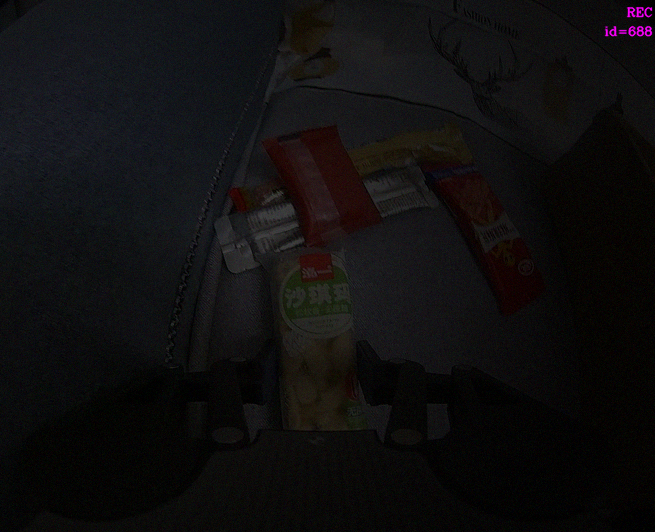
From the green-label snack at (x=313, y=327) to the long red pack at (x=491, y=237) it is 168 millimetres.
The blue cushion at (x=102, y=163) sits 69 millimetres from the camera.
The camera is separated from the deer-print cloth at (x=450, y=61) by 321 millimetres.
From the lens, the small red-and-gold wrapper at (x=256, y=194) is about 198 millimetres away.
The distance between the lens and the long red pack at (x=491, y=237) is 212 millimetres.
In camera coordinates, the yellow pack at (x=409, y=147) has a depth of 195 millimetres.
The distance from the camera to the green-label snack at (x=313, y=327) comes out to 136 millimetres.
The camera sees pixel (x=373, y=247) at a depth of 202 millimetres.
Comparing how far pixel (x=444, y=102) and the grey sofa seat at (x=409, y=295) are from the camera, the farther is pixel (x=444, y=102).
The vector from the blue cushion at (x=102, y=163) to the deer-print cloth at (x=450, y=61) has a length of 444 millimetres.
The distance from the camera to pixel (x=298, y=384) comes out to 129 millimetres.
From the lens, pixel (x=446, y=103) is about 274 millimetres away.
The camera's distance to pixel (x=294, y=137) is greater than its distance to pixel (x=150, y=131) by 107 millimetres.
